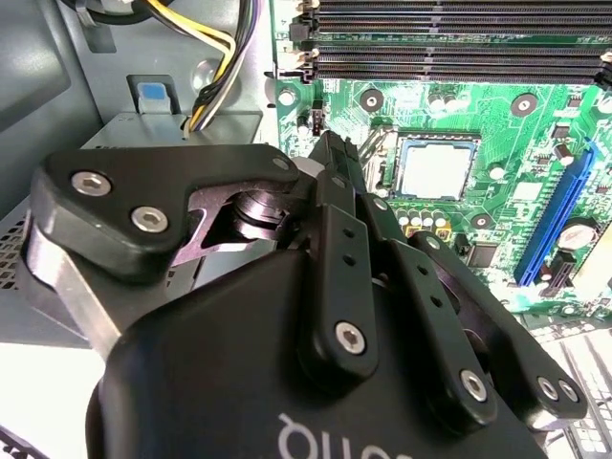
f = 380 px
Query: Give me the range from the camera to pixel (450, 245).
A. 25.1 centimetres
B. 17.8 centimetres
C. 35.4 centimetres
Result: A
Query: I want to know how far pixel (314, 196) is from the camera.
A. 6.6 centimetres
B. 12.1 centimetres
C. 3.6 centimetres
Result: B
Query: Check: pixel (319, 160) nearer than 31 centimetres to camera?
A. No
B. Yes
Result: B
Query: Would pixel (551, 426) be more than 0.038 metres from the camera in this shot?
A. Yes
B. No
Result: A
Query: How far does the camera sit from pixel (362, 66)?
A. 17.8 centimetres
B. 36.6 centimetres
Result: A
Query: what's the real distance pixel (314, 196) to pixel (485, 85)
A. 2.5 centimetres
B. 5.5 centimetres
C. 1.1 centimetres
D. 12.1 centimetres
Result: D
